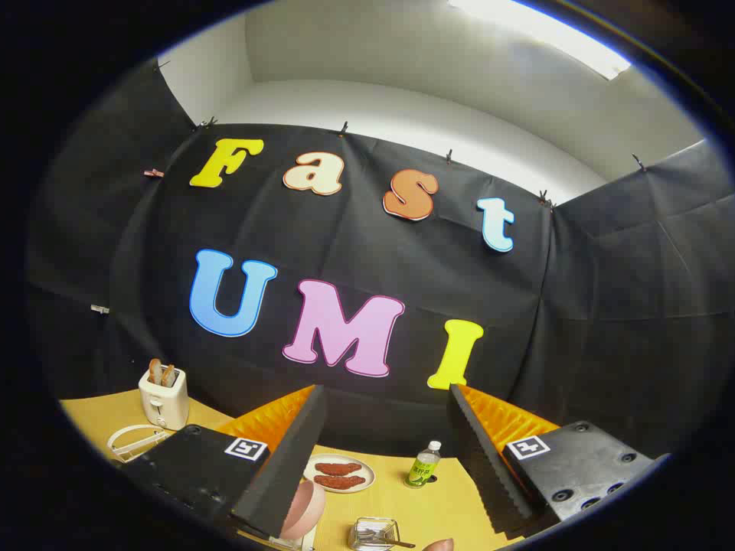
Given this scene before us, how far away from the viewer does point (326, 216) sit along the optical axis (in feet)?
2.693

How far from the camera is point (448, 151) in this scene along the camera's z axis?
3.688 feet

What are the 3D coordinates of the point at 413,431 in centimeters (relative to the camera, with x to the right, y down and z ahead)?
(14.3, 61.6, 69.2)

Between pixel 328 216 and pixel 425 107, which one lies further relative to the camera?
pixel 425 107

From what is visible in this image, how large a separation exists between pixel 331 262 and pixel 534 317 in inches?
32.67

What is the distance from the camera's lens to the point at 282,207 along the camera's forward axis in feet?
2.657

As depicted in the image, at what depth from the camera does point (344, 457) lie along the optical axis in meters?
0.538

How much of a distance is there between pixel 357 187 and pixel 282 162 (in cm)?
33.0

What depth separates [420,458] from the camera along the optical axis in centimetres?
43.3

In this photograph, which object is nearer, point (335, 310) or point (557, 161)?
point (335, 310)

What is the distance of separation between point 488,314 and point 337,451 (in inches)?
29.88

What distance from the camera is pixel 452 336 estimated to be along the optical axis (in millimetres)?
786

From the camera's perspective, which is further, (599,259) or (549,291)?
(549,291)

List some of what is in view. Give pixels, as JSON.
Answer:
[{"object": "worktop", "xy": [393, 497]}, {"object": "basket", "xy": [371, 530]}]

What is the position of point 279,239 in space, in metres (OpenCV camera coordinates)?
(-0.293, -0.138, 0.787)

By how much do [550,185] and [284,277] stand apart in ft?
5.389

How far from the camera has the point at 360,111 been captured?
3.835 ft

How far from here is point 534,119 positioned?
1239 mm
